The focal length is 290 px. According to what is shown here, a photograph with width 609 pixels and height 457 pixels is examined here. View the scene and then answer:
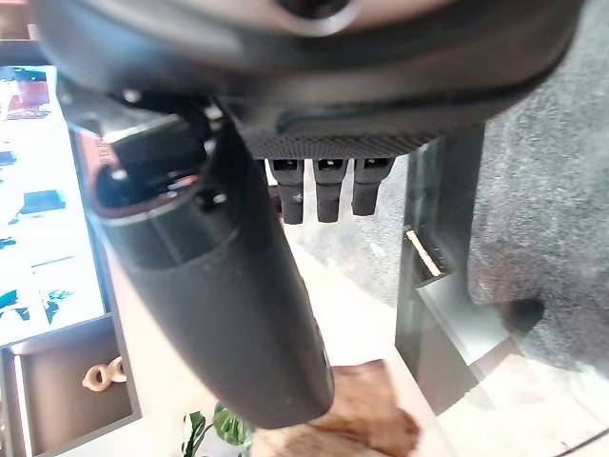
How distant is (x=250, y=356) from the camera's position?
0.086 metres

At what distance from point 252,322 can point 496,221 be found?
9.61 inches

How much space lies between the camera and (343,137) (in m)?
0.069

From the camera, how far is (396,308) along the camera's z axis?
373 mm

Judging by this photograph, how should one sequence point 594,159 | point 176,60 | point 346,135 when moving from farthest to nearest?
1. point 594,159
2. point 346,135
3. point 176,60

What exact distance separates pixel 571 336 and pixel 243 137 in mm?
277

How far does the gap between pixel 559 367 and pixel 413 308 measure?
0.467 ft

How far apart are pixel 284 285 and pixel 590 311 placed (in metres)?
0.240

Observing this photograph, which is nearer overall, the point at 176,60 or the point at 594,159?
the point at 176,60

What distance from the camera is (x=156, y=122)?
0.054 metres

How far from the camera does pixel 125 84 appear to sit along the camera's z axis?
50 millimetres

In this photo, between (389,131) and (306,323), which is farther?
(306,323)

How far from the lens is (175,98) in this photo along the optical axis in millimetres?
53

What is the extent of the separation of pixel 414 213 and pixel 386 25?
294mm

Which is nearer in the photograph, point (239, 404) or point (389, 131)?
point (389, 131)

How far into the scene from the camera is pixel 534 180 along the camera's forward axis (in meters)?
0.212

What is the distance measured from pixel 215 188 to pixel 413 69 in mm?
42

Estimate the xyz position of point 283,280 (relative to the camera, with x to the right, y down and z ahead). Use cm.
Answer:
(-0.6, 1.2, 8.3)

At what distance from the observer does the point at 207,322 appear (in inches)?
2.98

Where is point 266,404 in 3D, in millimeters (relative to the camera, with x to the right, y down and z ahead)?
(-13, 57, 100)

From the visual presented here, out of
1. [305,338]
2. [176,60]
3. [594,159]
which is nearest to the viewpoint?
[176,60]

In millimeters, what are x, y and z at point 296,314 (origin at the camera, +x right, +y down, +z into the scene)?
(-2, 24, 91)

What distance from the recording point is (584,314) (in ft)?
0.667
